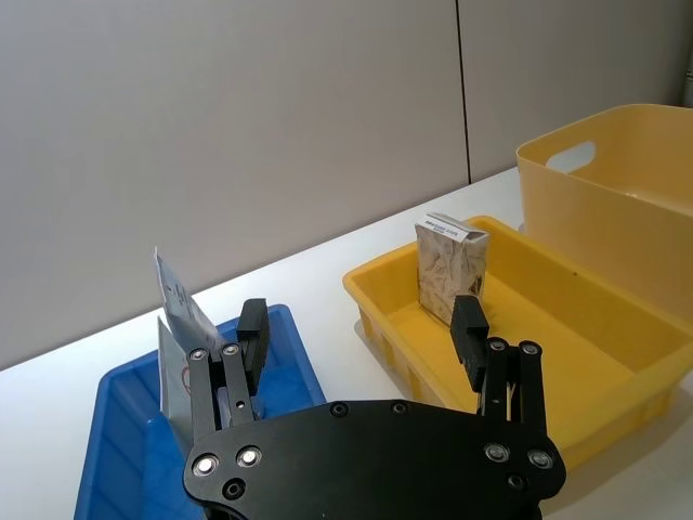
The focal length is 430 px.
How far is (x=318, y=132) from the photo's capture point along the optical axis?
54.7 cm

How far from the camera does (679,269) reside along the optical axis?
13.22 inches

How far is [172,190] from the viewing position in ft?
1.629

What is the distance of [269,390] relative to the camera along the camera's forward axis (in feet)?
1.345

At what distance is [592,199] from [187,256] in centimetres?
45.6

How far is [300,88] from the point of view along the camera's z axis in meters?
0.509

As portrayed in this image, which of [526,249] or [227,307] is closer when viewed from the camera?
[526,249]

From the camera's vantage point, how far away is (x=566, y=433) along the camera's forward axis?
24.6 cm

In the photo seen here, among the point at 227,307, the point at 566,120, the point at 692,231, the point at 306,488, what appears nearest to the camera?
the point at 306,488

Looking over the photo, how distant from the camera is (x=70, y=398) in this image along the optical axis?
0.453m

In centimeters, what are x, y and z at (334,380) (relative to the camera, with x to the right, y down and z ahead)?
(-1.1, 11.6, 41.0)

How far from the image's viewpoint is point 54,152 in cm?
42.5

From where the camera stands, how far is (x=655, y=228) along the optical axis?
335 millimetres

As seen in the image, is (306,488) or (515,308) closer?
(306,488)

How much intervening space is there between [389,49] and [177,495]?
20.97 inches

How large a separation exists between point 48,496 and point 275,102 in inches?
17.73

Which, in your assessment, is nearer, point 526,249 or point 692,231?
point 692,231

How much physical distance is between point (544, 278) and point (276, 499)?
1.157 ft

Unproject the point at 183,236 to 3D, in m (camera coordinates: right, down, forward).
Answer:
(-0.202, -0.030, 0.529)

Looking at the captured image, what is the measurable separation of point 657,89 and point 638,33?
0.495 feet

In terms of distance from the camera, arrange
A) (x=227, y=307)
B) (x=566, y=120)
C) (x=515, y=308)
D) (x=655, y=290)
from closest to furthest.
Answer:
1. (x=655, y=290)
2. (x=515, y=308)
3. (x=227, y=307)
4. (x=566, y=120)

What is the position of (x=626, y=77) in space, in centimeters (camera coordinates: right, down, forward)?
(48.9, -31.8, 73.3)

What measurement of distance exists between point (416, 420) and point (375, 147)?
1.717 feet
